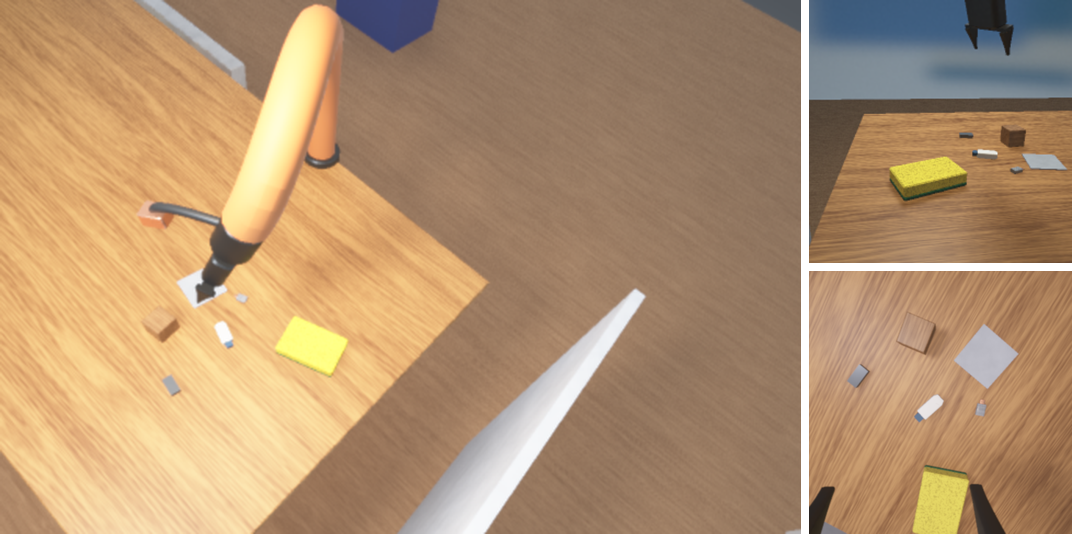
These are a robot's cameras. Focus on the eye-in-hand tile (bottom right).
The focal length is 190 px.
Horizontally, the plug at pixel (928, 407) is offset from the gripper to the right.
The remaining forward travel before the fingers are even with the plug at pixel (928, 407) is 18.8 cm.
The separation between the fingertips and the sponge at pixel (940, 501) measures 24.2 cm.
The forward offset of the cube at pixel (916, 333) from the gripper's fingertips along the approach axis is 20.4 cm.
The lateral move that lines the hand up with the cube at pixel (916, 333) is 0.5 cm right.
